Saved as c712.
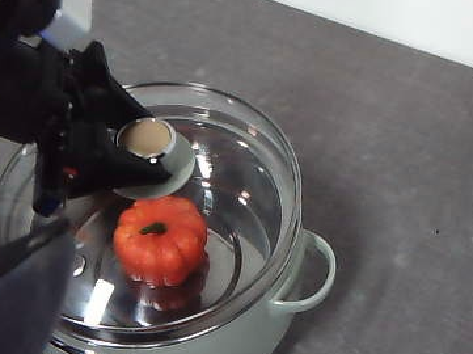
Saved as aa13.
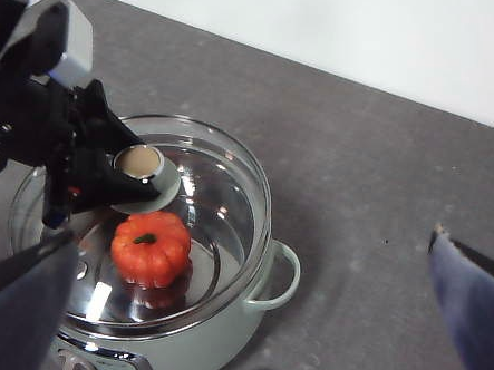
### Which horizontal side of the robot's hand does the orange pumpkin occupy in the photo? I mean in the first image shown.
left

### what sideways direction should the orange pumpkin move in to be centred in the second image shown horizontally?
right

